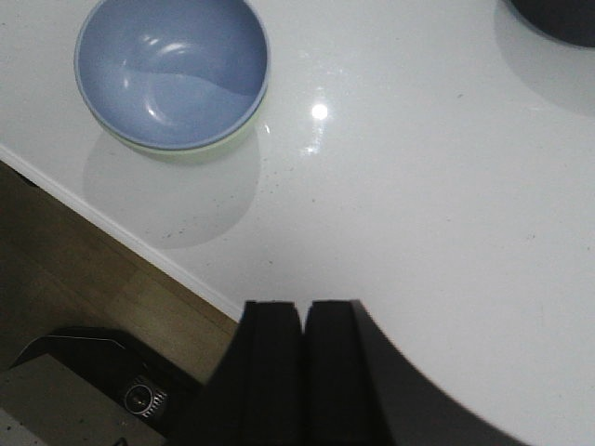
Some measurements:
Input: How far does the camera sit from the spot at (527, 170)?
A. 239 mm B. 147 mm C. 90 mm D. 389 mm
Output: D. 389 mm
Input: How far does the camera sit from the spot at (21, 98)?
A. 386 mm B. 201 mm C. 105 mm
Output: A. 386 mm
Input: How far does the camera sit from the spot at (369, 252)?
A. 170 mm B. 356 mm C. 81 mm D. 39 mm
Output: B. 356 mm
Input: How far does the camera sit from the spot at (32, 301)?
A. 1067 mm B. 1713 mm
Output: A. 1067 mm
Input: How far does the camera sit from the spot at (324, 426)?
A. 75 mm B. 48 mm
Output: A. 75 mm
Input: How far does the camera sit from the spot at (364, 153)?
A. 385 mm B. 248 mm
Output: A. 385 mm
